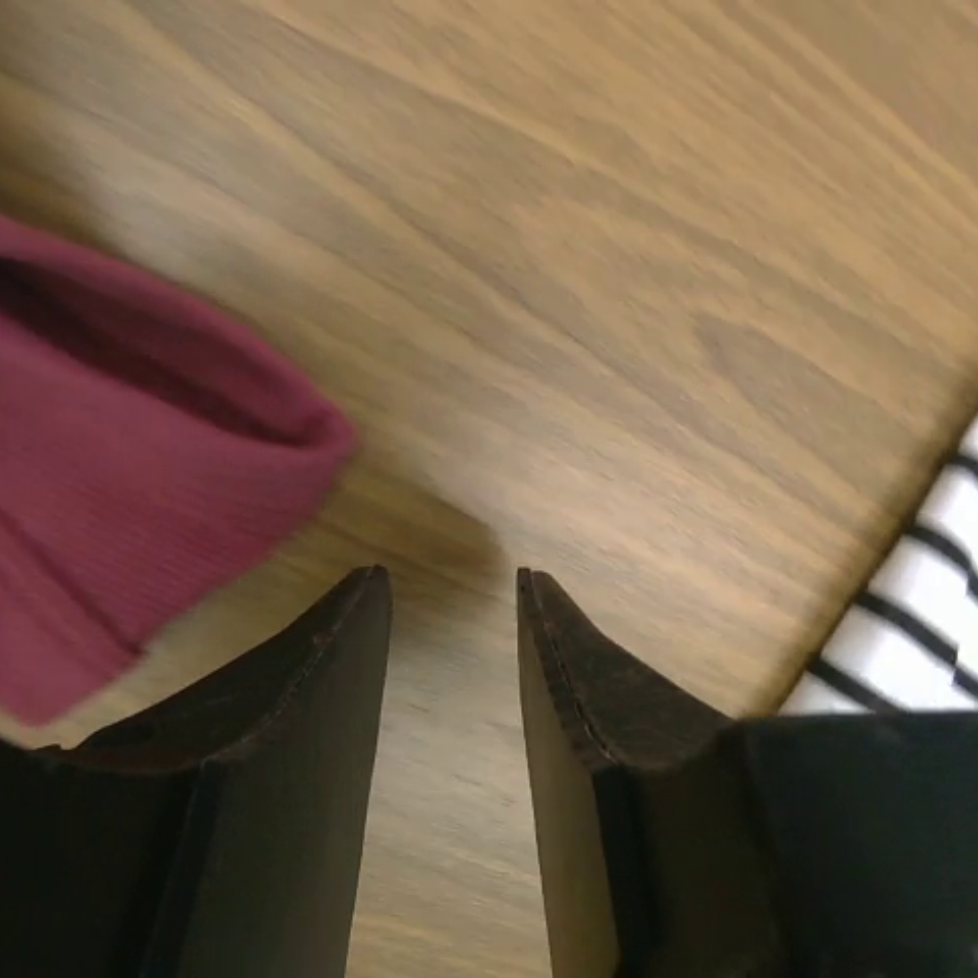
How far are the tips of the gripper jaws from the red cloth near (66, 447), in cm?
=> Approximately 6.9 cm.
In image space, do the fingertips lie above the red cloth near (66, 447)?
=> No.
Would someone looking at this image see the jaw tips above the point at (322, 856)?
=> Yes.
